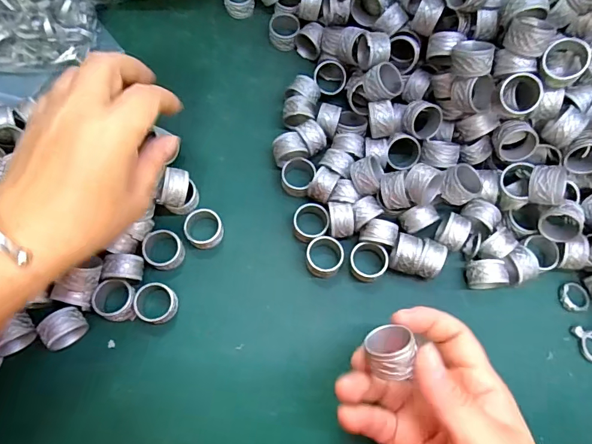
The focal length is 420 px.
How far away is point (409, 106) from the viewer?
0.325 m

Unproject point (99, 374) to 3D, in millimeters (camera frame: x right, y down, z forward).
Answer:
(-137, 106, 293)

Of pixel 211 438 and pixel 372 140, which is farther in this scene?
pixel 372 140

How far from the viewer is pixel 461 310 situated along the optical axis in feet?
1.039

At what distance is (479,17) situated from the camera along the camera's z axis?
298 millimetres

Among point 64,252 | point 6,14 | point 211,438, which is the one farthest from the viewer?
point 6,14

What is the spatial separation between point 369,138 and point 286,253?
4.36 inches

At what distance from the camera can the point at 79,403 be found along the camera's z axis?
29.0cm

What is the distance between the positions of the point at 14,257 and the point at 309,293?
189 millimetres

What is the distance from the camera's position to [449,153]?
31.7cm

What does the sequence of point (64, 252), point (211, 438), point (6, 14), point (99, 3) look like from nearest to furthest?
point (64, 252) → point (211, 438) → point (6, 14) → point (99, 3)

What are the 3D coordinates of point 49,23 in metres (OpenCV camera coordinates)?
(-0.191, -0.155, 0.328)

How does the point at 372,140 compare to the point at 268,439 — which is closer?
the point at 268,439

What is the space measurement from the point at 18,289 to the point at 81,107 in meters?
0.096

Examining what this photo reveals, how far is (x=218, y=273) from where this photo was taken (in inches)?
12.63

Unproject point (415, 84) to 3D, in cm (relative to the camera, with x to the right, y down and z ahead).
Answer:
(9.4, -10.9, 33.3)

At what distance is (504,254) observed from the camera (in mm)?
306

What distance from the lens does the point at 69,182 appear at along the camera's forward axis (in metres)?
0.207

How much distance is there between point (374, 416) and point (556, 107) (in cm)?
23.9

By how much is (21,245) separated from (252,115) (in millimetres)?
219

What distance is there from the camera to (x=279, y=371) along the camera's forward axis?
0.301 metres

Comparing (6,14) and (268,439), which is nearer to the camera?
(268,439)

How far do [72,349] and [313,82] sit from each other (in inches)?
10.75
